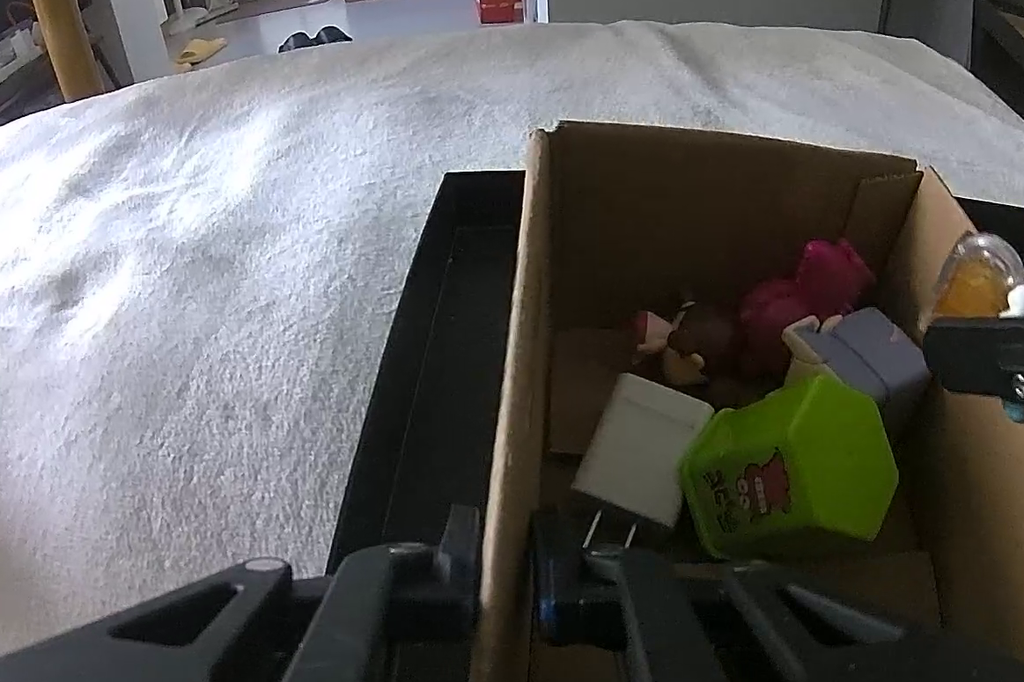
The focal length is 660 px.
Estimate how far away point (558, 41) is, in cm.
60.4
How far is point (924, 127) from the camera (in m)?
0.45
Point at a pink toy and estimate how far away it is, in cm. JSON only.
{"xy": [806, 297], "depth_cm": 22.5}
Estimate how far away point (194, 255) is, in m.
0.37
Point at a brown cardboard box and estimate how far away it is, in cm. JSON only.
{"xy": [691, 200], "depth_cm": 23.4}
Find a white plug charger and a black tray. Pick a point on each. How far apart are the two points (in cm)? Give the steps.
White plug charger: at (643, 459), depth ≈ 21.0 cm
Black tray: at (418, 358), depth ≈ 27.4 cm
Offset in the image plane ≈ 8.8 cm
Depth offset = 27.4 − 21.0 = 6.4 cm
Straight-line distance = √(offset in the image plane² + depth offset²) = √(8.8² + 6.4²) = 10.9 cm
